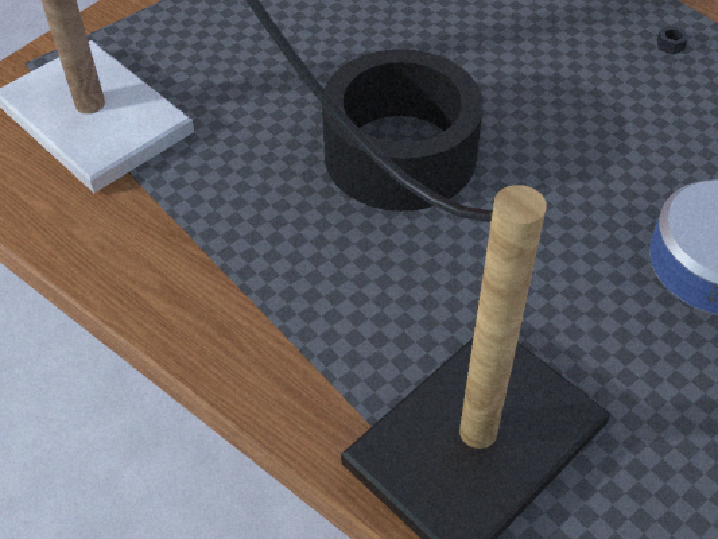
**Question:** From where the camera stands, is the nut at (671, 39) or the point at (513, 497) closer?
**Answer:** The point at (513, 497).

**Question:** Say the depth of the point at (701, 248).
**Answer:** Approx. 54.2 cm.

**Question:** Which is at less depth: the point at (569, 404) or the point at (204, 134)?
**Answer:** The point at (569, 404).

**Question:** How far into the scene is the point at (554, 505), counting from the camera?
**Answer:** Approx. 48.3 cm.

